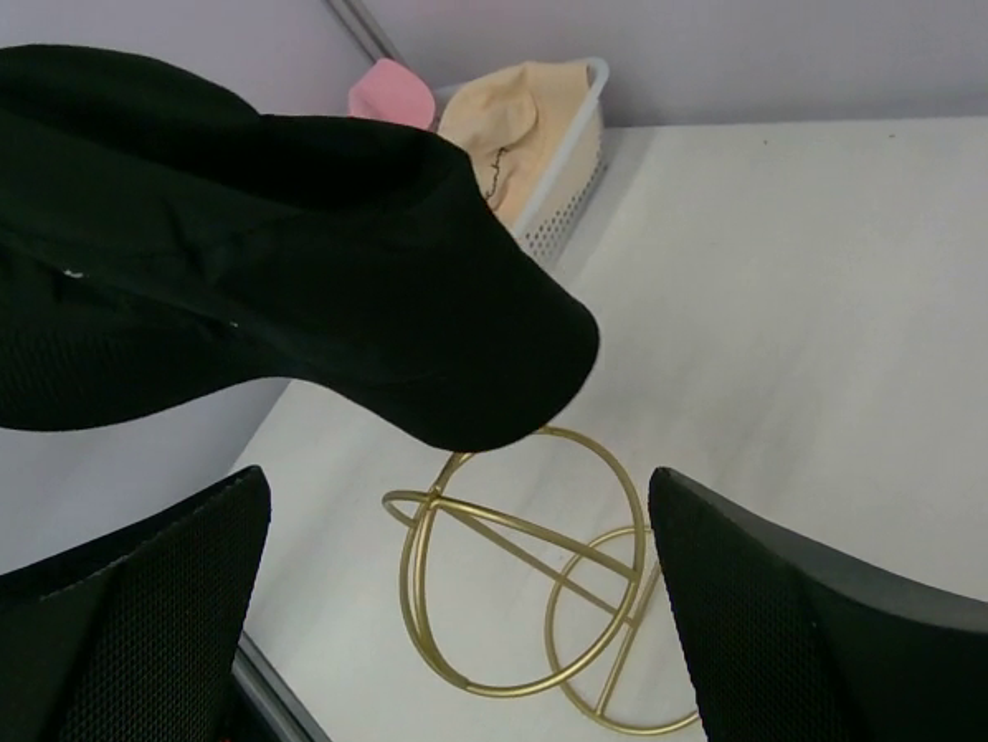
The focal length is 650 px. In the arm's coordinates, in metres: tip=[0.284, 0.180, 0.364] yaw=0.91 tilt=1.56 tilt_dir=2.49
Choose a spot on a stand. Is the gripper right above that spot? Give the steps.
Stand: pixel (572, 587)
Where the gripper would land: (784, 733)
Gap right in the image ≈ -0.124 m
Gap up in the image ≈ 0.117 m
Image right, in the arm's axes = (cos(yaw), sin(yaw)) = (cos(0.91), sin(0.91)) = (0.614, 0.790)
Image up, in the arm's axes = (-sin(yaw), cos(yaw)) = (-0.790, 0.614)
Move = gap right · image right + gap up · image up = -0.124 · (0.614, 0.790) + 0.117 · (-0.790, 0.614) = (-0.169, -0.026) m
Goal = tip + move = (0.284, 0.180) + (-0.169, -0.026) = (0.115, 0.154) m
Distance to move = √((-0.169)² + (-0.026)²) = 0.171 m
Lined up (within 0.02 m)? 0.171 ≥ 0.02, so no
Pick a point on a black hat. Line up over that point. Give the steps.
Black hat: pixel (261, 247)
Where the gripper would land: (784, 733)
Gap right in the image ≈ -0.061 m
Gap up in the image ≈ 0.093 m
Image right, in the arm's axes = (cos(yaw), sin(yaw)) = (cos(0.91), sin(0.91)) = (0.614, 0.790)
Image up, in the arm's axes = (-sin(yaw), cos(yaw)) = (-0.790, 0.614)
Move = gap right · image right + gap up · image up = -0.061 · (0.614, 0.790) + 0.093 · (-0.790, 0.614) = (-0.111, 0.009) m
Goal = tip + move = (0.284, 0.180) + (-0.111, 0.009) = (0.173, 0.189) m
Distance to move = √((-0.111)² + 0.009²) = 0.111 m
Lined up to begin with (within 0.02 m)? 0.111 ≥ 0.02, so no
